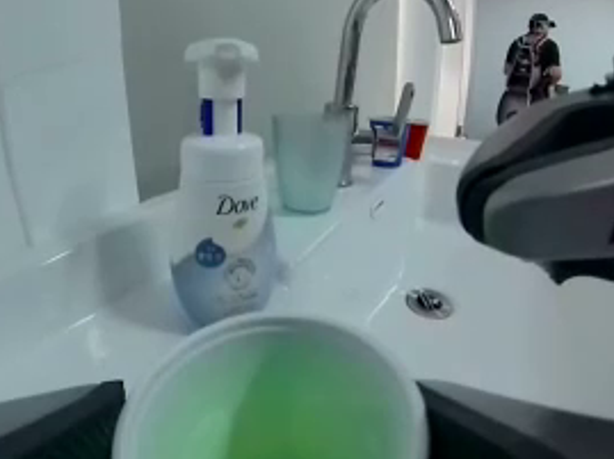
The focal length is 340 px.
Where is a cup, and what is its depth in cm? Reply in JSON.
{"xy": [313, 142], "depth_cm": 32.7}
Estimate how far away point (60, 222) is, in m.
0.227
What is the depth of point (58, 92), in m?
0.205
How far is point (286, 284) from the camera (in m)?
0.263
